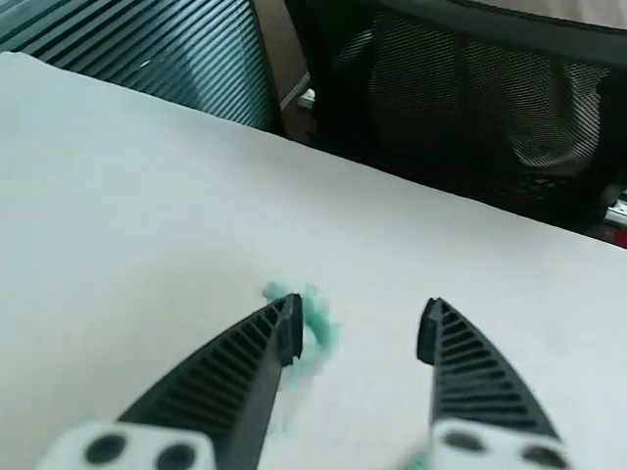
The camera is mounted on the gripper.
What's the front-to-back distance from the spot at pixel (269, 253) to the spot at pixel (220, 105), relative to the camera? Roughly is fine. Approx. 28 in
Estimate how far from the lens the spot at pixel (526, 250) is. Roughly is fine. Approx. 17 in
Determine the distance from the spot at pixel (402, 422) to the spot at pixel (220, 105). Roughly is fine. Approx. 39 in
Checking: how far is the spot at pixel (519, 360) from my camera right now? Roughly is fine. Approx. 15 in
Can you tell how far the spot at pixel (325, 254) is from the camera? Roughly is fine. Approx. 17 in
